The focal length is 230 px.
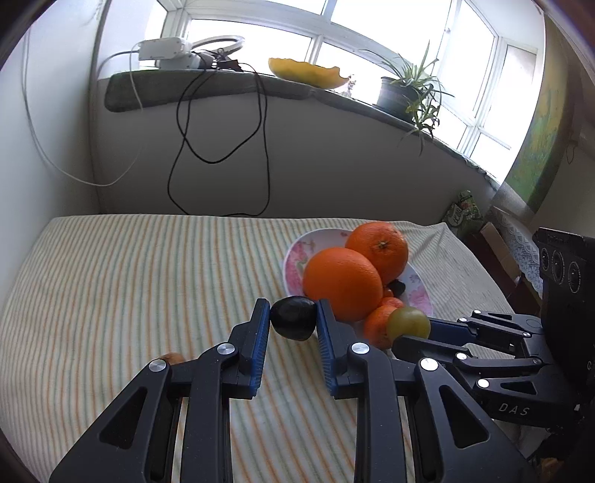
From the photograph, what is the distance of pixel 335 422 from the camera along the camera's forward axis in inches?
5.43

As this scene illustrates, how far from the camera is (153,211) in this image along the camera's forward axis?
454 millimetres

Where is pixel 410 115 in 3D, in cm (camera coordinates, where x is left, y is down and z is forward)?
(-32.9, -36.7, 49.8)

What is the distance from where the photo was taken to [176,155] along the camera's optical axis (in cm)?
39.3

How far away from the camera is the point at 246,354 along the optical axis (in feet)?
0.249

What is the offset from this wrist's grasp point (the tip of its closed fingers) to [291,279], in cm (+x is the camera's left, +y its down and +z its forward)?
(0.1, -0.4, 8.0)

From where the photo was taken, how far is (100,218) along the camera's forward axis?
23.0cm

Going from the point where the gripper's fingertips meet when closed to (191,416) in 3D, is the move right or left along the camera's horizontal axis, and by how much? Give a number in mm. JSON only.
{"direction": "left", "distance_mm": 28}

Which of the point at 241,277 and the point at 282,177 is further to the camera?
the point at 282,177

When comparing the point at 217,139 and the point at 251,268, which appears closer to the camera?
the point at 251,268

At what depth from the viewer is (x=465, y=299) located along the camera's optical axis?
298 millimetres

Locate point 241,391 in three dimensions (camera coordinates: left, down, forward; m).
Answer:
(0.018, 0.050, 0.066)

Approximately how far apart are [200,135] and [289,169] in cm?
21.5

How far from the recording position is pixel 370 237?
232 millimetres

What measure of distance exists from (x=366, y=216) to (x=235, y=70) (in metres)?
0.549

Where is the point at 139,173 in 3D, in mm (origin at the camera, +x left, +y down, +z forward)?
(323, -155, 386)

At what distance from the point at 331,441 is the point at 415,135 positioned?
0.679m

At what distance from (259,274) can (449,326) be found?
189 mm

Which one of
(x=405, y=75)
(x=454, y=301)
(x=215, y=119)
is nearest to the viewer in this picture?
(x=454, y=301)

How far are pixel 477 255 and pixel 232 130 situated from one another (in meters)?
0.936

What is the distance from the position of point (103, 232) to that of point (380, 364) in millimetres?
312

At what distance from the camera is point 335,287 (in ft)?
0.604

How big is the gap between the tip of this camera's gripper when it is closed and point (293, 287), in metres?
0.073

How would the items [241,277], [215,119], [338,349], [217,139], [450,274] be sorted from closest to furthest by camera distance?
[338,349] < [241,277] < [450,274] < [215,119] < [217,139]

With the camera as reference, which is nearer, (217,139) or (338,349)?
(338,349)

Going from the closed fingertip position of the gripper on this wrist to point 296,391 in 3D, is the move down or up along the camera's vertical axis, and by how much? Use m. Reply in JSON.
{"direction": "down", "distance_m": 0.080}

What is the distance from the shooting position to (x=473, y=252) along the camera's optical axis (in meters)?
0.705
